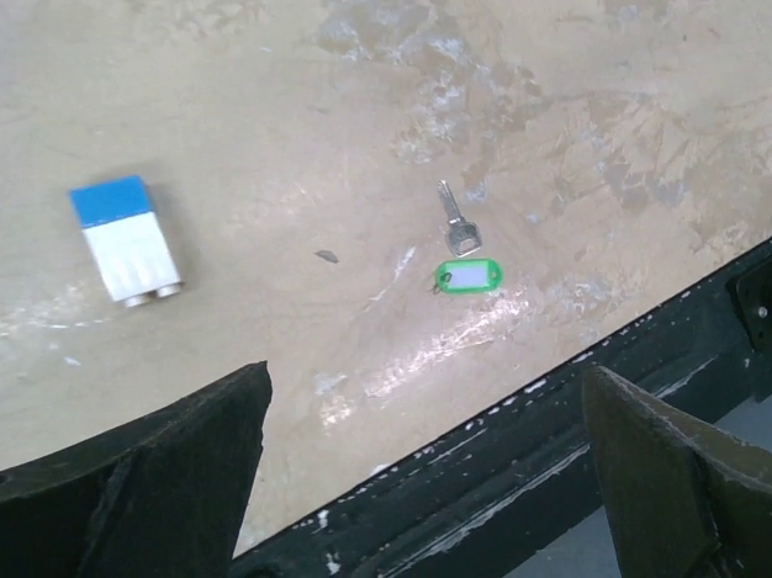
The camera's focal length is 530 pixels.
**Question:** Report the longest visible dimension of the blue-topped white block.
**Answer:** 0.06 meters

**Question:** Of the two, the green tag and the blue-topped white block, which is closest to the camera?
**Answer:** the blue-topped white block

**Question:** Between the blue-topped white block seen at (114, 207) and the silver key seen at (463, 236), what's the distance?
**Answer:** 0.21 meters

